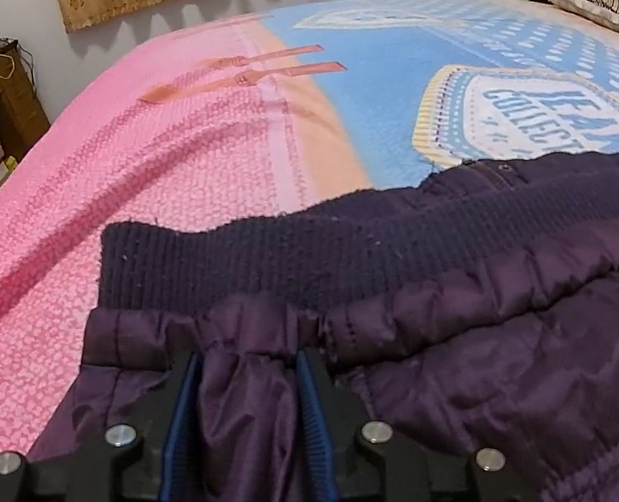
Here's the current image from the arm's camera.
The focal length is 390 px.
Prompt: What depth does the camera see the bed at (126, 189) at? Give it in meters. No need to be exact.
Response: Approx. 0.29 meters.

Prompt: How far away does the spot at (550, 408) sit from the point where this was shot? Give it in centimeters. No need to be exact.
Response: Approx. 10 centimeters.

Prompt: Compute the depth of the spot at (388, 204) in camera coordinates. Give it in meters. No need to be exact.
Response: Approx. 0.19 meters.

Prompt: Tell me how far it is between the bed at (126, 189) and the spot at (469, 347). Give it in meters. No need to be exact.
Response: Approx. 0.28 meters.

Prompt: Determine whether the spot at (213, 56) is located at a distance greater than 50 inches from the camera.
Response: No.

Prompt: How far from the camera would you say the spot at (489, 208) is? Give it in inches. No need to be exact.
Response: Approx. 7 inches.

